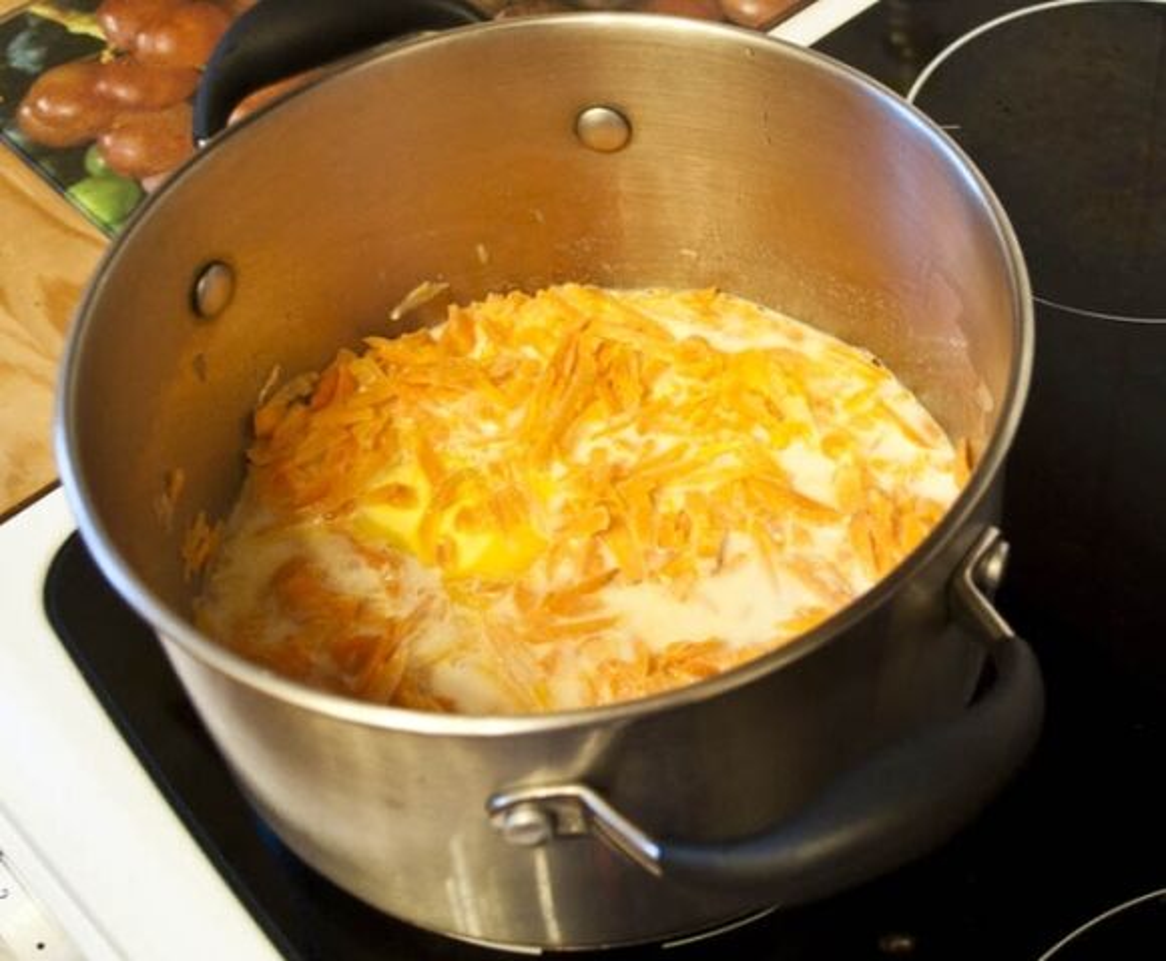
distance from camera to the spot at column 434, row 386	73.9 cm.
the pot handle located at column 853, row 801 distance from lens	50.9 cm.
deeper object, the spot at column 302, row 19 vs the pot rim located at column 558, row 719	The spot at column 302, row 19.
the pot rim located at column 558, row 719–the pot handle located at column 853, row 801 distance	6.7 cm.
the spot at column 647, row 755 camera range	51.5 cm.
sensor-to-spot at column 526, row 727 distance	49.6 cm.
